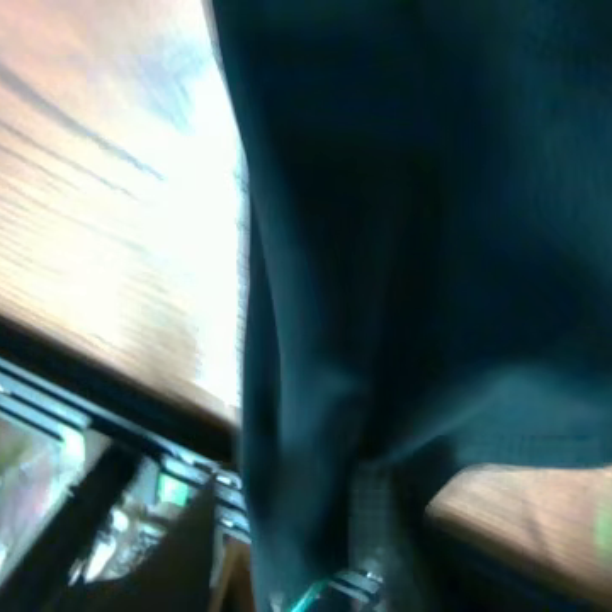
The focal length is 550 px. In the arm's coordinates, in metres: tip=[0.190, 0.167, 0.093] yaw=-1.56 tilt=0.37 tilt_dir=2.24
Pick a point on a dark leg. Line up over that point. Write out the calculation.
Dark leg: pixel (442, 255)
Where the gripper would land: (393, 239)
Error right in the picture ≈ 0.015 m
Error up in the picture ≈ -0.005 m
Picture right, in the arm's axes = (cos(yaw), sin(yaw)) = (cos(-1.56), sin(-1.56)) = (0.011, -1.000)
Picture up, in the arm's axes = (-sin(yaw), cos(yaw)) = (1.000, 0.011)
Move = error right × picture right + error up × picture up = 0.015 × (0.011, -1.000) + (-0.005) × (1.000, 0.011) = (-0.005, -0.015) m
Goal = tip + move = (0.190, 0.167) + (-0.005, -0.015) = (0.185, 0.152) m
Length of the move = √((-0.005)² + (-0.015)²) = 0.016 m
Lined up before the move (within 0.02 m)? 0.016 < 0.02, so yes
